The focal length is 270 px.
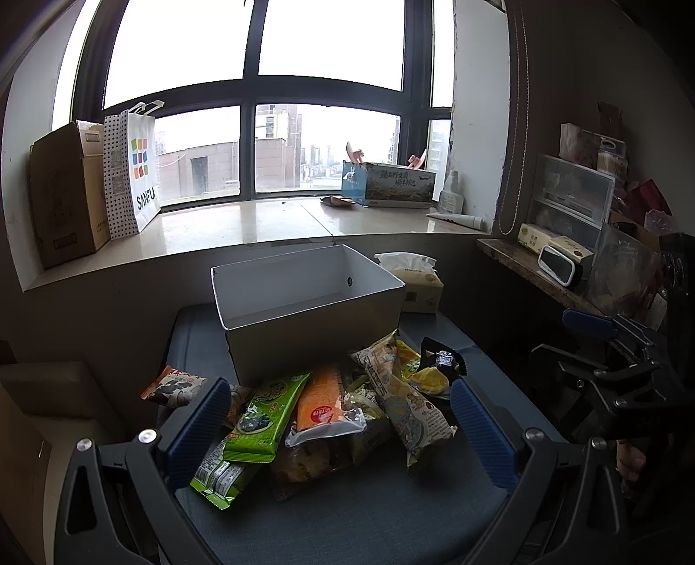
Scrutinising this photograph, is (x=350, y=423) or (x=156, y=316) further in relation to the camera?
(x=156, y=316)

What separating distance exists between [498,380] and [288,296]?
45.2cm

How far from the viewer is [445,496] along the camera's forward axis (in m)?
0.24

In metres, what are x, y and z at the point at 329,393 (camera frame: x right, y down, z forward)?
(-0.016, 0.112, 0.313)

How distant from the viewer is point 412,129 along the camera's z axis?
3.342 feet

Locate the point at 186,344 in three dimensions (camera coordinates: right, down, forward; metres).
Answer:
(-0.297, 0.083, 0.441)

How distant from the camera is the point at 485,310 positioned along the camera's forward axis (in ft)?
3.16

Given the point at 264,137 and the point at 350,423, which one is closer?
the point at 350,423

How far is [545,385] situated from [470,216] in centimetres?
98.3

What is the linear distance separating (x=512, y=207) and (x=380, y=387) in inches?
31.04

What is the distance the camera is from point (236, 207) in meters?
0.86

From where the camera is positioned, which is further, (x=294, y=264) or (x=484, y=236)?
(x=484, y=236)

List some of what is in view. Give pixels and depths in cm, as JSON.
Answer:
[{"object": "black-and-yellow bag", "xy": [435, 370], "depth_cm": 32.5}, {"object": "long beige pack", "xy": [404, 400], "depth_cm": 28.7}, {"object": "orange pack", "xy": [324, 402], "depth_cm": 29.8}, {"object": "dark blue table", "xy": [348, 513], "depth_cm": 22.8}, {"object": "cluttered shelf", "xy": [565, 261], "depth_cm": 50.0}, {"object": "green pack", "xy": [265, 413], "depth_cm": 28.8}]

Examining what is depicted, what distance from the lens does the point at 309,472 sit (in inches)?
10.15

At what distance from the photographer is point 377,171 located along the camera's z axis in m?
0.85

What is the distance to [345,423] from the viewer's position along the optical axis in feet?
0.85

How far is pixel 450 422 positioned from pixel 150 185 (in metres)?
1.12

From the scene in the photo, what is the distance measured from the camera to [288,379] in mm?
339
